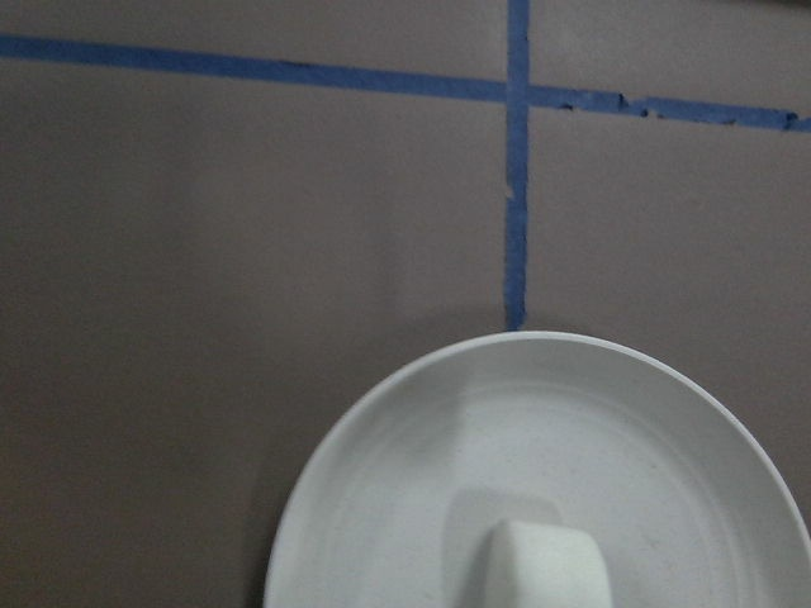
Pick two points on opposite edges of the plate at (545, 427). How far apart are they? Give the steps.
Physical size: about 19.0 cm
Edge pixels: (304, 469), (774, 469)
Size in pixels = 774 - 304 = 470 px
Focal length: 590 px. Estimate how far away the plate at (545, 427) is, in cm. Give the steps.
Depth = focal length * physical size / size in pixels = 590 * 19.0 / 470 = 23.9 cm
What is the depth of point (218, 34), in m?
0.26
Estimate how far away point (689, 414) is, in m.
0.24
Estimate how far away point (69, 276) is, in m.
0.24
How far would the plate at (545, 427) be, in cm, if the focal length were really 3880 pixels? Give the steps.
Depth = focal length * physical size / size in pixels = 3880 * 19.0 / 470 = 156.9 cm
